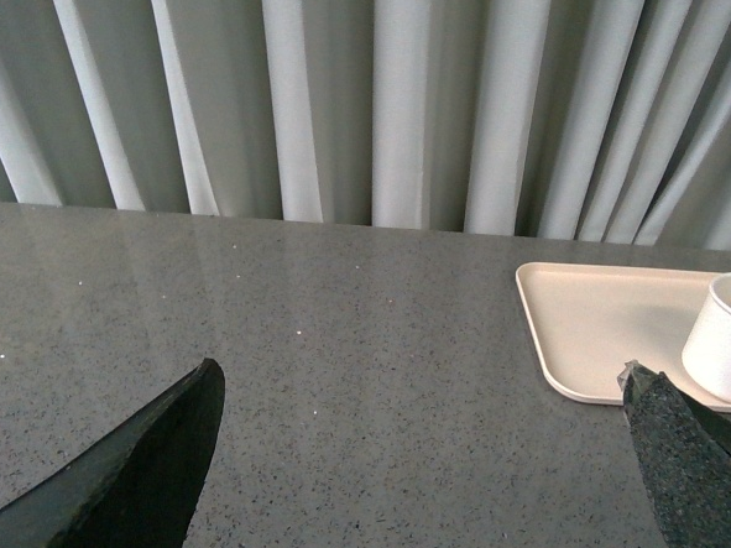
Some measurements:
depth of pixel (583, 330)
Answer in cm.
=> About 49.7 cm.
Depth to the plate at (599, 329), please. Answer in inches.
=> That's 19.6 in.
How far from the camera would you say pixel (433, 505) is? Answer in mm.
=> Pixel (433, 505) sits about 332 mm away.
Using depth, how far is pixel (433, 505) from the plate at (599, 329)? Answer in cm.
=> Just about 27.4 cm.
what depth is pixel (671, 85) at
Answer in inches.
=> Roughly 21.1 in.
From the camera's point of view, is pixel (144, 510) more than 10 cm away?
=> No
